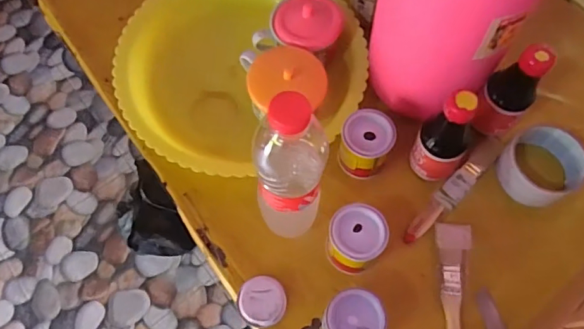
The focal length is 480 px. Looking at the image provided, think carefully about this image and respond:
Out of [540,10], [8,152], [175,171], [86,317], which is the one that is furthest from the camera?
[8,152]

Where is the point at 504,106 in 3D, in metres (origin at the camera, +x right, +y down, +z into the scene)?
(0.229, -0.062, 0.515)

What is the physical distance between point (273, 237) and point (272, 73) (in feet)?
0.60

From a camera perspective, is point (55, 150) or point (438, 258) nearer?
point (438, 258)

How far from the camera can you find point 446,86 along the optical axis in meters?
0.50

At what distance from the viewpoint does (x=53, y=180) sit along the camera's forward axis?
4.332 feet

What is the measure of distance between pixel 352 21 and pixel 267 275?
1.059ft

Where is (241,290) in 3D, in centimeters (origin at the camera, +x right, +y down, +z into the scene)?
(-5.2, 13.2, 49.9)

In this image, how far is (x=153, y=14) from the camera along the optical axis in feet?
1.99

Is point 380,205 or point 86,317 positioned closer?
point 380,205

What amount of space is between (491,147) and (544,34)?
0.19m

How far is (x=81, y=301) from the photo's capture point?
119.8 cm

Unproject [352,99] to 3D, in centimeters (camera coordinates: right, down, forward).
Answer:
(7.1, -7.5, 55.3)

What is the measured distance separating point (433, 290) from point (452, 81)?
0.715ft

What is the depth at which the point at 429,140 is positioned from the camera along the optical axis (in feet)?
1.61

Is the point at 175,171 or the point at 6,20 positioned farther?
the point at 6,20

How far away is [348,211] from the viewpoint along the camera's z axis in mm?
478

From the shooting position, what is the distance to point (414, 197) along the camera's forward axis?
1.780 ft

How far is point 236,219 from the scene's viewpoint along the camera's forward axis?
0.55 meters

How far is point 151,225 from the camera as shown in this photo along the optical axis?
107.7 centimetres

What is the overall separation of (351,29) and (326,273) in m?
0.30

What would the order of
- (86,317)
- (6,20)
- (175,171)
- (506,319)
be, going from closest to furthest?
(506,319)
(175,171)
(86,317)
(6,20)

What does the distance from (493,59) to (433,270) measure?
8.83 inches
